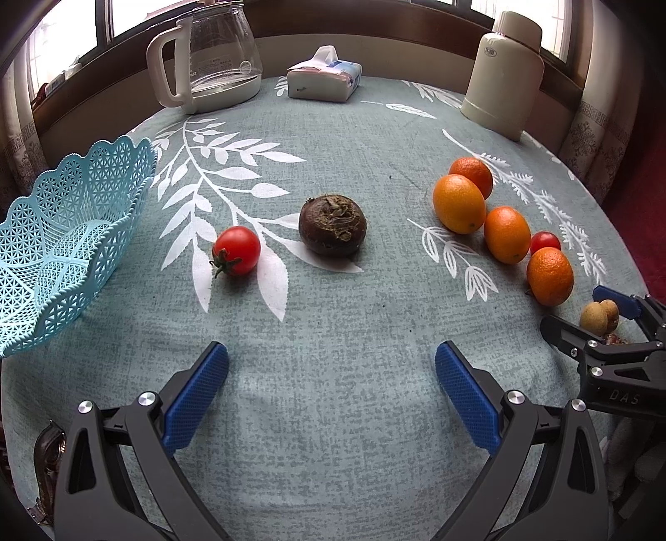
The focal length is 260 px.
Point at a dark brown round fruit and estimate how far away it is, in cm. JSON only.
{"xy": [333, 224], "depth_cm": 13.7}
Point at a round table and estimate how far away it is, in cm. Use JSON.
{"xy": [333, 124], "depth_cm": 24.9}
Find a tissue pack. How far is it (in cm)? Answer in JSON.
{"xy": [325, 79], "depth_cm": 28.4}
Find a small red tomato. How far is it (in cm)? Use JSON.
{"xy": [236, 250], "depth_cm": 12.3}
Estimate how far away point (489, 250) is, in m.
0.16
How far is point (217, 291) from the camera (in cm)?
13.0
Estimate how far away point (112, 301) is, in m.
0.12
